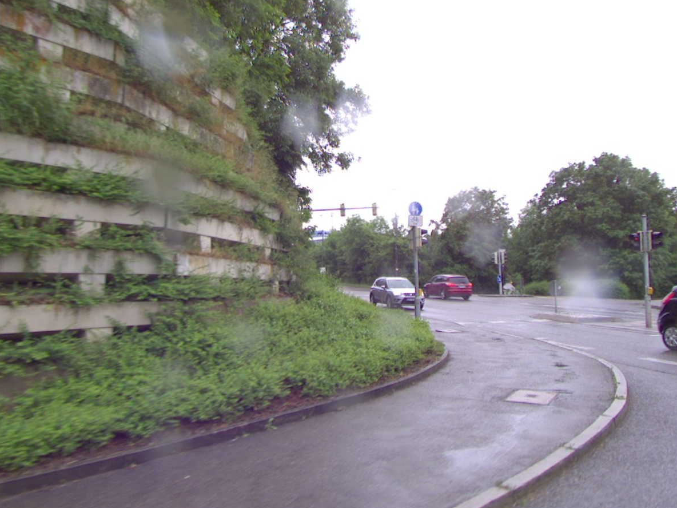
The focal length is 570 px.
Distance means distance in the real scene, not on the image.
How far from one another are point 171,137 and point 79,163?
69.3 inches

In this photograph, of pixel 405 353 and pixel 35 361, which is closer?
pixel 35 361

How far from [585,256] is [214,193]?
50.7 meters

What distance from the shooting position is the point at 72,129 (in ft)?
20.8

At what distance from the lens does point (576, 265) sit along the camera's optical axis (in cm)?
5555

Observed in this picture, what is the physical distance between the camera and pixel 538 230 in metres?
59.3

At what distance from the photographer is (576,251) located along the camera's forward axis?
5446cm

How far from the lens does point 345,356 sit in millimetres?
7309

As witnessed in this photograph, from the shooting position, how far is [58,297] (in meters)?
5.74

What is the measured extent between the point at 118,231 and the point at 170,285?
85 cm

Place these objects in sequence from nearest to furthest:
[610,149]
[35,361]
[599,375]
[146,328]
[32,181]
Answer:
1. [35,361]
2. [32,181]
3. [146,328]
4. [599,375]
5. [610,149]

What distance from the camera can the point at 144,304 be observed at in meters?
6.46

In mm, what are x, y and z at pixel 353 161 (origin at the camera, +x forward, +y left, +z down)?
(22749, -549, -3523)

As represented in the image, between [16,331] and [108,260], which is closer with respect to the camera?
[16,331]

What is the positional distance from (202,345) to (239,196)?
3.72 meters

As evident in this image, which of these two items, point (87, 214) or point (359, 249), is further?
point (359, 249)

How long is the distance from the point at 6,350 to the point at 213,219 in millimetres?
3721

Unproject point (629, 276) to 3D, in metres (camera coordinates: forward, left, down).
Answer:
(50.75, -25.02, 1.90)

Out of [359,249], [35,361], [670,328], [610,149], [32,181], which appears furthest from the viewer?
[359,249]

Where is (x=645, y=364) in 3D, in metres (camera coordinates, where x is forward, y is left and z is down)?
(10.03, -5.23, 1.83)

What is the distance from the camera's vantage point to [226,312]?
7.21 m

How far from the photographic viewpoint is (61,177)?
5918 mm

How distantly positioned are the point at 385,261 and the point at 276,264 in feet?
163
